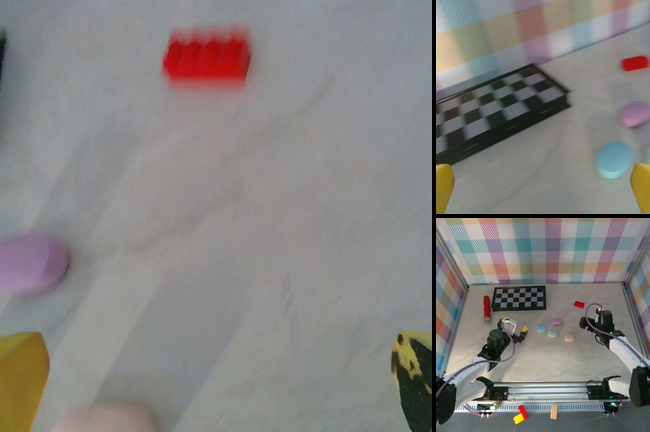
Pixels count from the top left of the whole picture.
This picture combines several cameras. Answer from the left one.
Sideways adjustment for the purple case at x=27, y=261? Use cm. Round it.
13 centimeters to the left
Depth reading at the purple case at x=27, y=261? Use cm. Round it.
About 24 centimeters
